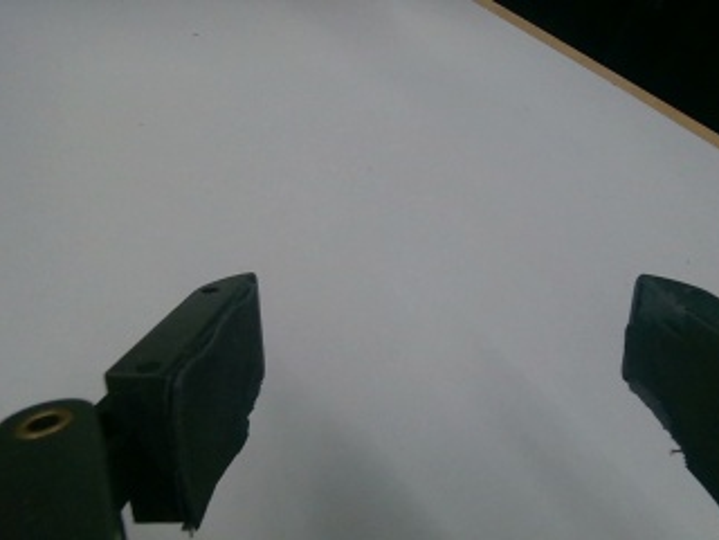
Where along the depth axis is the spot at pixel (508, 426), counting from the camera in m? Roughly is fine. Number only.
0.15

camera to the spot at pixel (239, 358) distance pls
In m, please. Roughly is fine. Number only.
0.08

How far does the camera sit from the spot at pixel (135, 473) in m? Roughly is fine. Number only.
0.07

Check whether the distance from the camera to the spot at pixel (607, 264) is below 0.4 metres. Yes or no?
yes

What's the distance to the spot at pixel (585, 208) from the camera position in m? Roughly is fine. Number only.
0.25

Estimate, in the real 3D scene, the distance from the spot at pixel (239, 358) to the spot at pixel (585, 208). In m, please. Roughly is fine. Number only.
0.22

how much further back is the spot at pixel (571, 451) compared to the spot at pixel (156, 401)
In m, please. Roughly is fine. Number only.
0.09

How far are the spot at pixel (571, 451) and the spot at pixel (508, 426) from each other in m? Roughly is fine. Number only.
0.02

